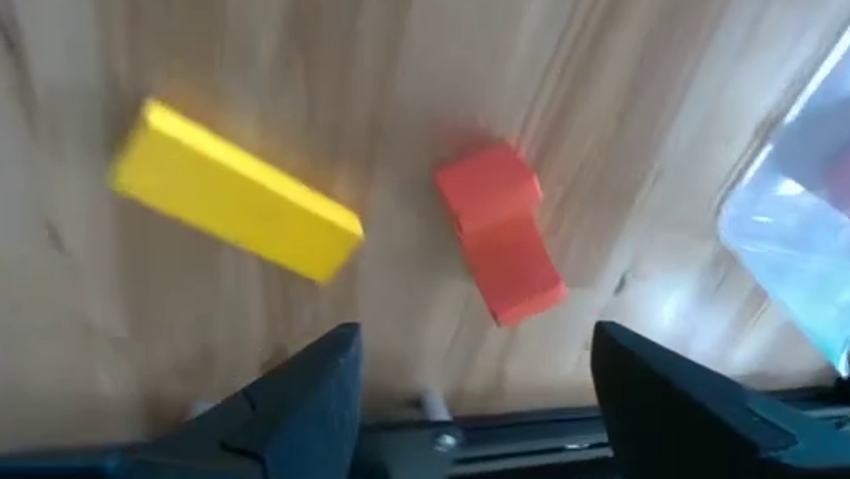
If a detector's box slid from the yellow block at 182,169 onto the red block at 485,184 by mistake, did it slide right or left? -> right
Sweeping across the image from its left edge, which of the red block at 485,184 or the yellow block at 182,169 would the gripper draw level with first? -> the yellow block
